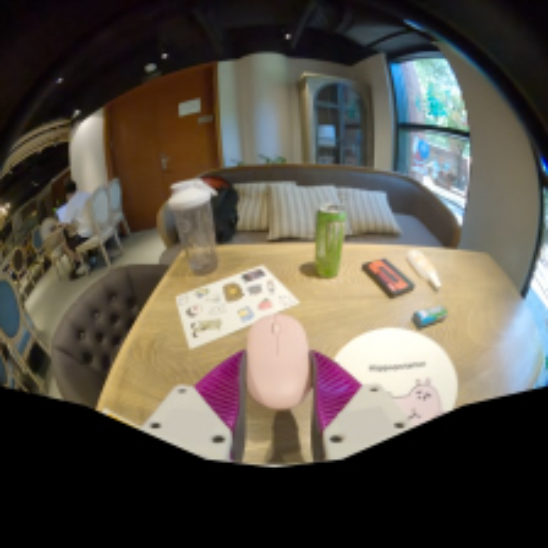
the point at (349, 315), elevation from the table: 0.000 metres.
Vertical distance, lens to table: 0.285 metres.
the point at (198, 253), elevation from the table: 0.059 metres.
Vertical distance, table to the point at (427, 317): 0.019 metres.
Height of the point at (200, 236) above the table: 0.099 metres.
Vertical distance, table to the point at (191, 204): 0.175 metres.
